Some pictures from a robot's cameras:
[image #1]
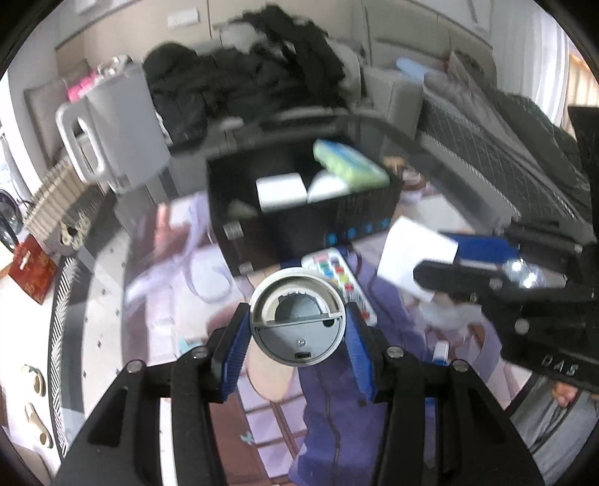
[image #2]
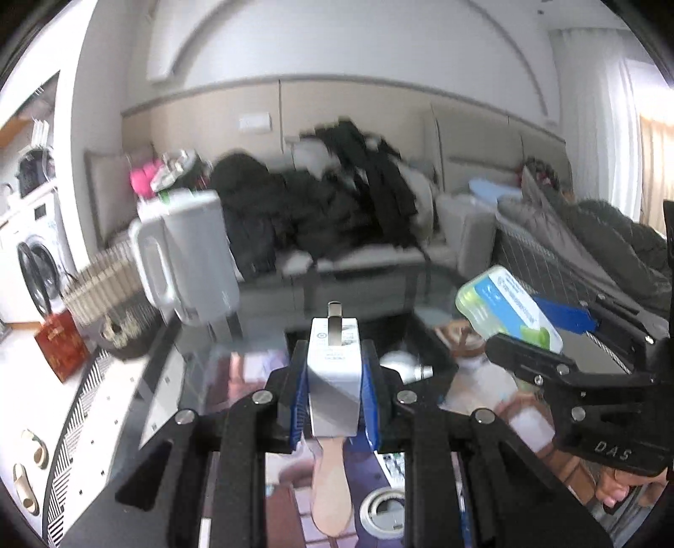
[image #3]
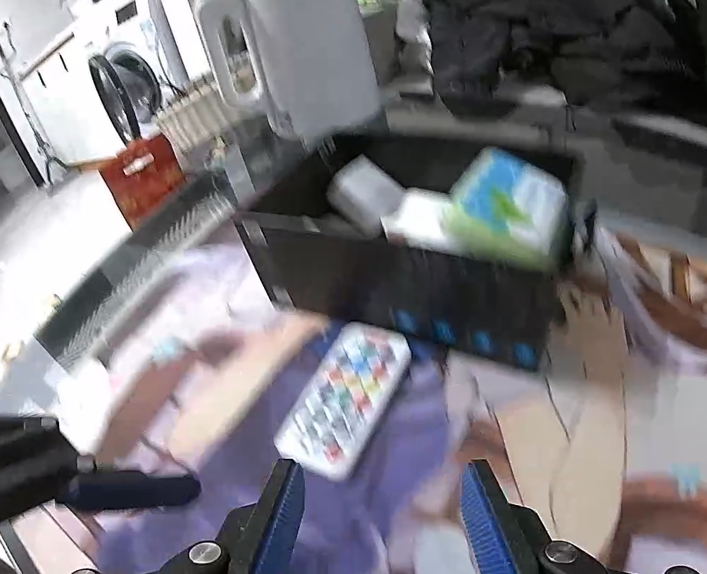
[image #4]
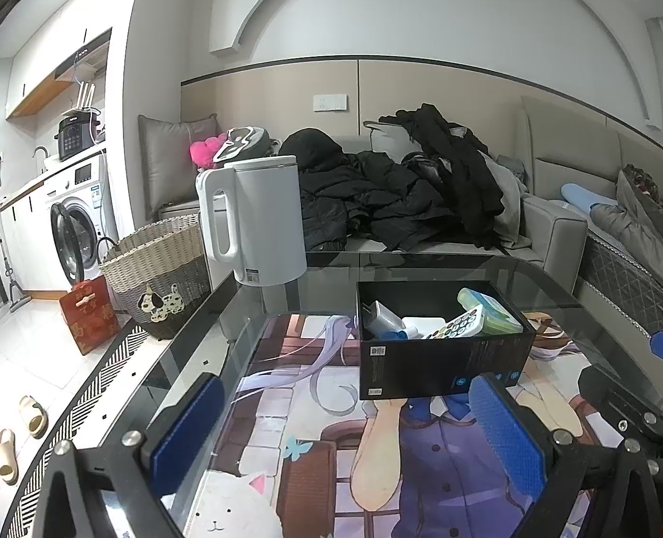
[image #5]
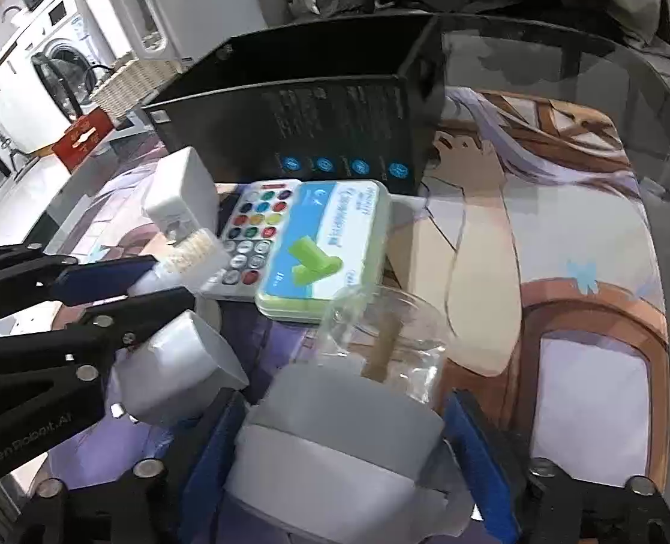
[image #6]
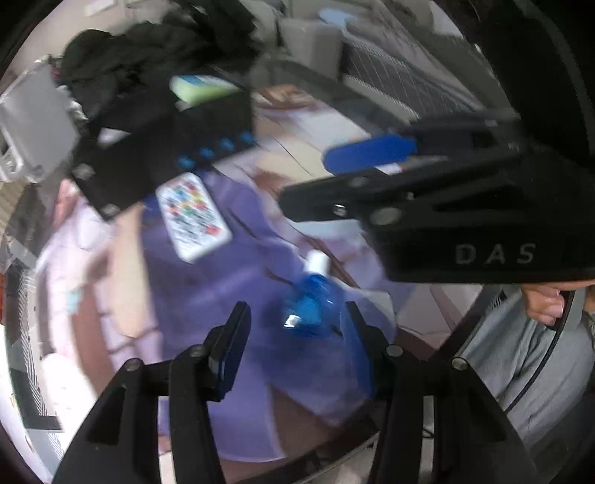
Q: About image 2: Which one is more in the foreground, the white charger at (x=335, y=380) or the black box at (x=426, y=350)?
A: The white charger.
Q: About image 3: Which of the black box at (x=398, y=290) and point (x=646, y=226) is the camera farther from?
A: Point (x=646, y=226).
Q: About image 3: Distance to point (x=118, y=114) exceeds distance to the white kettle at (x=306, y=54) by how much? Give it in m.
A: Roughly 1.035 m.
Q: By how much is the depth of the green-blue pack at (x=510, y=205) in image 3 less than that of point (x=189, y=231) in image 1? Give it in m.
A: 0.062 m.
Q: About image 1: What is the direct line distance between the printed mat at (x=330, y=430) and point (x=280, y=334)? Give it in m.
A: Roughly 0.096 m.
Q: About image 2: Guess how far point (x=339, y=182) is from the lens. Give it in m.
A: Roughly 0.940 m.
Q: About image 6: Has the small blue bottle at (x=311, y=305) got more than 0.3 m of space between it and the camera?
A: No.
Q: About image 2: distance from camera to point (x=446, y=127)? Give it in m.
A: Roughly 1.265 m.
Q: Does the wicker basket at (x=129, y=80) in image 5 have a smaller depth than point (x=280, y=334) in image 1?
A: No.
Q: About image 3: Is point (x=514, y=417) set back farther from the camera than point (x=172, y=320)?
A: No.
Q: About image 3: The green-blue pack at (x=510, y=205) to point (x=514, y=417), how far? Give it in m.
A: Roughly 0.101 m.
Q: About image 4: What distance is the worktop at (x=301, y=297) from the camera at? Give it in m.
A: Roughly 0.468 m.
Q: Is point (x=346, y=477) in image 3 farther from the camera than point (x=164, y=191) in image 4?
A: No.
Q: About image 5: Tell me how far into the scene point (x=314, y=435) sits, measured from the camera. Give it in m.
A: Roughly 0.080 m.
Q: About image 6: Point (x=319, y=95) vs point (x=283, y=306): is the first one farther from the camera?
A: Yes.
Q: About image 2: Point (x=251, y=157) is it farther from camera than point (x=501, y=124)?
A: No.
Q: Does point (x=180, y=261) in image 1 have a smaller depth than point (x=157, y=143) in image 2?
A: Yes.
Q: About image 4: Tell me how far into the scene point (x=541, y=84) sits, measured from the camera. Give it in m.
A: Roughly 1.133 m.
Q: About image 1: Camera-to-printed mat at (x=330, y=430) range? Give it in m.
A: Roughly 0.127 m.
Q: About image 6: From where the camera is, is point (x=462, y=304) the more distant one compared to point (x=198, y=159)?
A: No.
